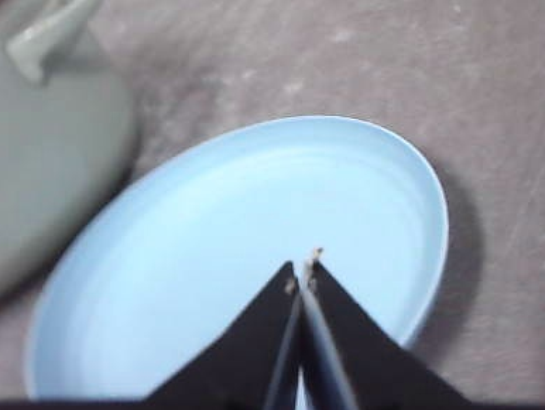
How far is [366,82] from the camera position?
400mm

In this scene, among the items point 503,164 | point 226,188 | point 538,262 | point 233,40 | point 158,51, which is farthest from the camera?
point 158,51

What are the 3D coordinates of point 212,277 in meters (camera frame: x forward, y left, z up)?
(0.318, 0.029, -0.036)

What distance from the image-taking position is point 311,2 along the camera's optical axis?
1.723 ft

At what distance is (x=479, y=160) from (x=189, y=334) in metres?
0.161

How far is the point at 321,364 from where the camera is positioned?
0.100 meters

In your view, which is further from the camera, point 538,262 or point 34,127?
point 34,127

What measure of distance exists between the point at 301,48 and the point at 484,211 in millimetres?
234

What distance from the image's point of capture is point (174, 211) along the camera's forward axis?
14.27 inches

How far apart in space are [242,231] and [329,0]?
0.864 feet

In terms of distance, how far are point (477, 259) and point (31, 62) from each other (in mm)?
239

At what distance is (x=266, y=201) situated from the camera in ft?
1.126

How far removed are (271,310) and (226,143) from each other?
10.58 inches

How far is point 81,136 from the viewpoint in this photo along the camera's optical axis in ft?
1.195

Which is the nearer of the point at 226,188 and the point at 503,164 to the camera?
the point at 503,164

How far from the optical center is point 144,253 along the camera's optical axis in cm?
34.9

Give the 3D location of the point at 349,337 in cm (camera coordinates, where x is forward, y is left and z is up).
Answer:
(9.8, -1.2, -2.0)

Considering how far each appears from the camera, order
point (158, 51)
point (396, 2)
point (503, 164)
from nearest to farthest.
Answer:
point (503, 164), point (396, 2), point (158, 51)

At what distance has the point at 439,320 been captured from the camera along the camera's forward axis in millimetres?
254

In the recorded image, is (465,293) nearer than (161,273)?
Yes

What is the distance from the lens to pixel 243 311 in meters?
0.107

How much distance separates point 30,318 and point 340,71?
0.241 metres

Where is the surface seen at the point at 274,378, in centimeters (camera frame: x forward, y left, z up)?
(9.1, 0.0, -2.4)
